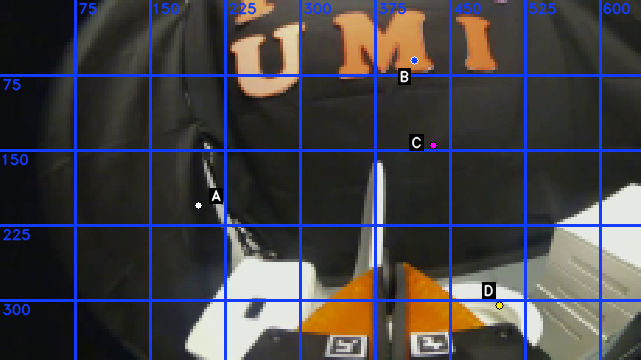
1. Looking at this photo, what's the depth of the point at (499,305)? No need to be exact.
0.47 metres.
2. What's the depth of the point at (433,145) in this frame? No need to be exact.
1.00 metres.
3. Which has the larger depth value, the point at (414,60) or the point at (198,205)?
The point at (198,205).
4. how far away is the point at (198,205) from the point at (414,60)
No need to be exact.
1.25 metres.
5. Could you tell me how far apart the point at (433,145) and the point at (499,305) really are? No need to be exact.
0.83 metres.
